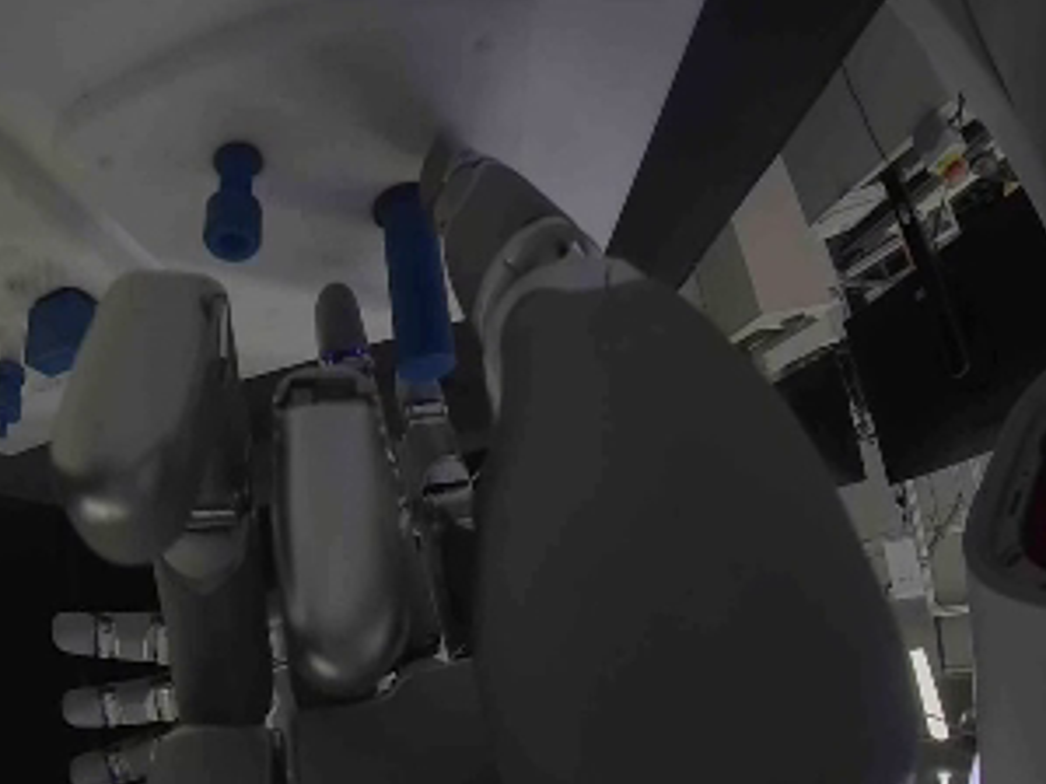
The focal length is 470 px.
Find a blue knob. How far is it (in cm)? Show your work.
Pixel: (232, 229)
Opposite edges: (232, 145), (232, 260)
Apparent span = 260 - 145 = 115 px
Real span ≈ 2.2 cm
Distance from the camera = focal length · real span / apparent span = 470 · 2.2 / 115 = 9.0 cm
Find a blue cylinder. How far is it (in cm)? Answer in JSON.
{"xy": [425, 351], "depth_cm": 11.8}
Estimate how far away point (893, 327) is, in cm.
85.6
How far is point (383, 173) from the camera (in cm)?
12.0
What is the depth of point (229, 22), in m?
0.073
